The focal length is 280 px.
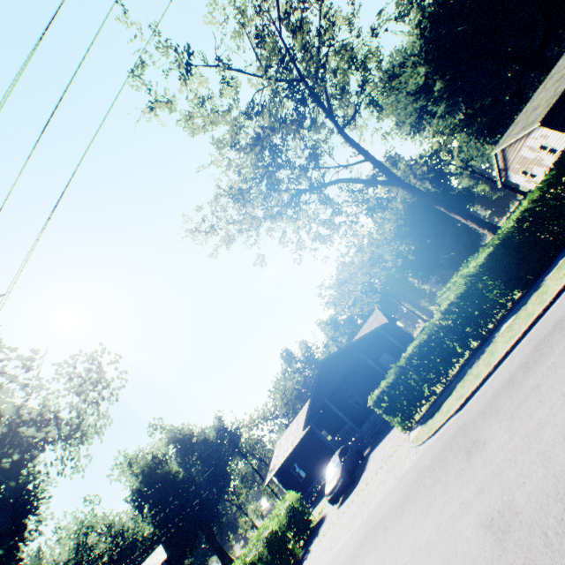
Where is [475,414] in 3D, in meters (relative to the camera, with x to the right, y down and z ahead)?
(5.64, 3.86, 8.27)

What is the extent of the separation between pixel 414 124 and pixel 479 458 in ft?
185

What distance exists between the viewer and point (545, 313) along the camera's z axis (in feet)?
29.0

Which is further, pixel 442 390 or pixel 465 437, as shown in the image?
pixel 442 390

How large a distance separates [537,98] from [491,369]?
3123cm

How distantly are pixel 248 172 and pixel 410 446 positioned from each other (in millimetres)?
16851

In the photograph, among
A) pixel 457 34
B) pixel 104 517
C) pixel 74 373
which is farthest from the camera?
pixel 104 517

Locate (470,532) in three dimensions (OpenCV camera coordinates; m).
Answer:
(3.32, 4.41, 4.98)

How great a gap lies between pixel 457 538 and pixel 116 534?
8840 centimetres

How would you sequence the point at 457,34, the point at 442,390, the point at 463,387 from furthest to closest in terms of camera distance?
the point at 457,34, the point at 442,390, the point at 463,387

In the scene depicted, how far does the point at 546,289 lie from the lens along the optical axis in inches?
389

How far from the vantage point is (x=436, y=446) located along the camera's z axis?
916 centimetres

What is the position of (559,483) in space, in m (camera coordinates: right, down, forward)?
(3.98, 2.89, 4.06)

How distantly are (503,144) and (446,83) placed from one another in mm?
24443

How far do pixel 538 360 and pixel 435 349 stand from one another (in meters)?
6.66

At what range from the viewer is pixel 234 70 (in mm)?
15211

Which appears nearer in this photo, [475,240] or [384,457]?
[384,457]

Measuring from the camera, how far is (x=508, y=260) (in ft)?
40.2

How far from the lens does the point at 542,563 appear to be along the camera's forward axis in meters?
3.49

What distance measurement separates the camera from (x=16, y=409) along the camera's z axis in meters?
8.89

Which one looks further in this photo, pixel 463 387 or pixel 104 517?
pixel 104 517

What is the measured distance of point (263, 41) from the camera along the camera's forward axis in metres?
14.6

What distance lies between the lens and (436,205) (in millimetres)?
16734
